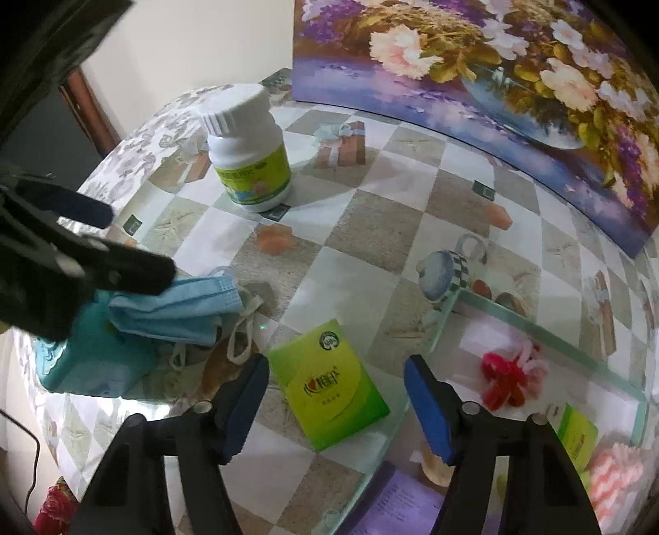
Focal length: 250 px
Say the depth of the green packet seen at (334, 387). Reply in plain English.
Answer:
The camera is 129 millimetres from the green packet seen at (334, 387).
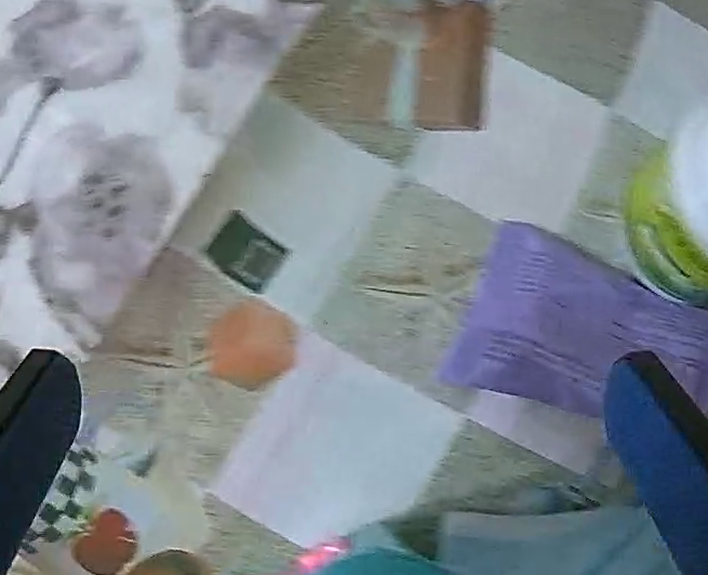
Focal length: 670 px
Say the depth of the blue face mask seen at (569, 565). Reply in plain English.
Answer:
The camera is 168 millimetres from the blue face mask seen at (569, 565).
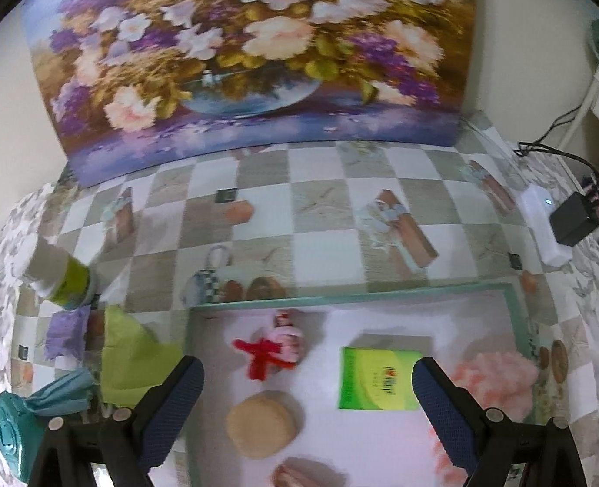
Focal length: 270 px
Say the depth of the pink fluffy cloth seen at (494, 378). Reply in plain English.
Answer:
The camera is 135 millimetres from the pink fluffy cloth seen at (494, 378).
